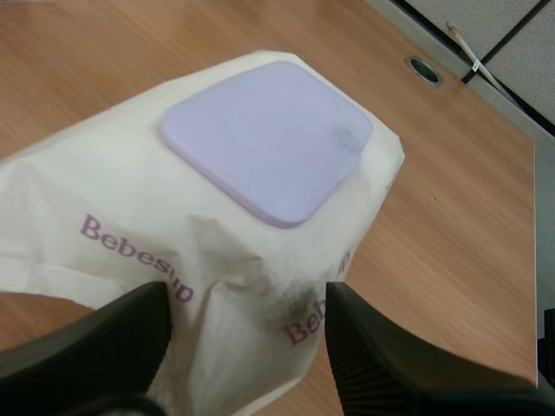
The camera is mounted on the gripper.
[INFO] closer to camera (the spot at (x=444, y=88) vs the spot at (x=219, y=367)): spot at (x=219, y=367)
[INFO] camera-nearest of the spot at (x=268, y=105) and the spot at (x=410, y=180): spot at (x=268, y=105)
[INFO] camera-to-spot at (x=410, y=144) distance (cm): 37.0
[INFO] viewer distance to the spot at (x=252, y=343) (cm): 13.0
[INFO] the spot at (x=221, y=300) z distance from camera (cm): 12.5
